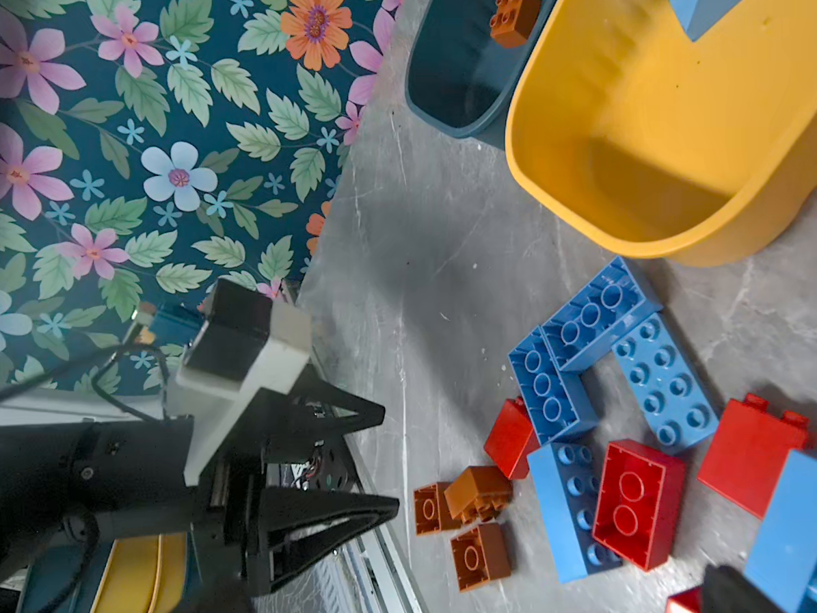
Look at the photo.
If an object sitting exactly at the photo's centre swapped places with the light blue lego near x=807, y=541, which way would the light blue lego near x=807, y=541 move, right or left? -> Left.
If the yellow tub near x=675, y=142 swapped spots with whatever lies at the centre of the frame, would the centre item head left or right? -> Right.
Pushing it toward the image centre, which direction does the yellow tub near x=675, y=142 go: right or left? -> Left.
